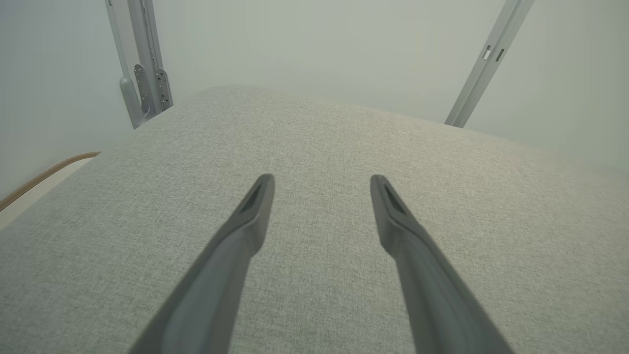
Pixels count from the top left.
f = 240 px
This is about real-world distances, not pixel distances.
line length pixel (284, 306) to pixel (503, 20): 83.2 cm
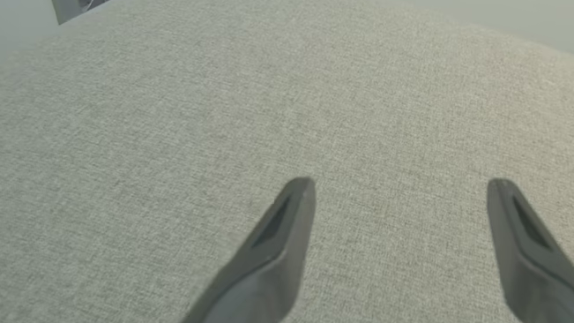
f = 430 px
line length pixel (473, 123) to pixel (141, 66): 22.0 cm
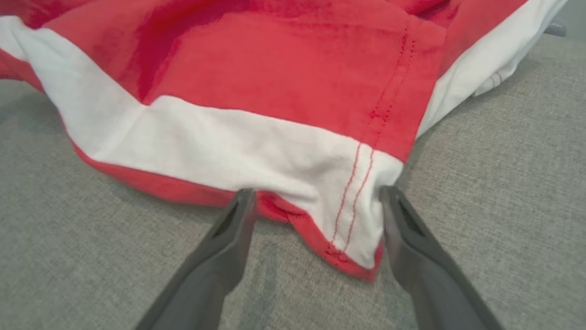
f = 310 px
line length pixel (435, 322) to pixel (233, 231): 5.4 cm
